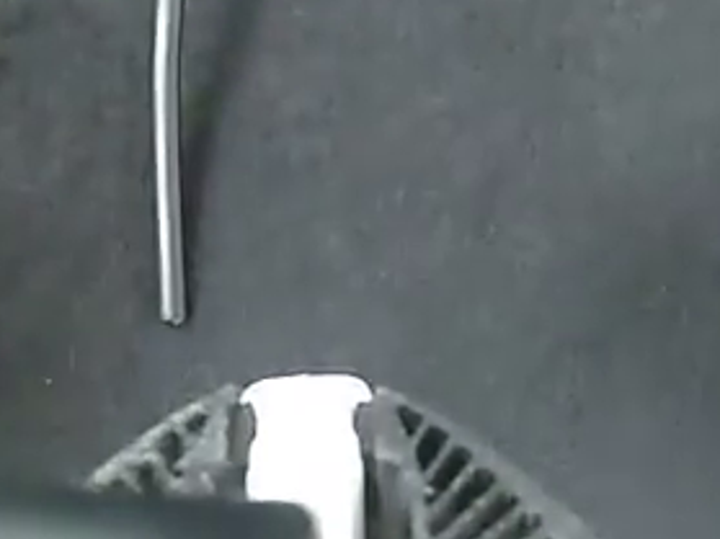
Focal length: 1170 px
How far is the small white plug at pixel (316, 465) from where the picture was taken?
118 mm
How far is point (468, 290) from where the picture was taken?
208 mm
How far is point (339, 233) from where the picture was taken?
210 mm
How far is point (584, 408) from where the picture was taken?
206 mm
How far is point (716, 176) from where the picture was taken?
210 mm
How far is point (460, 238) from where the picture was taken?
209 mm
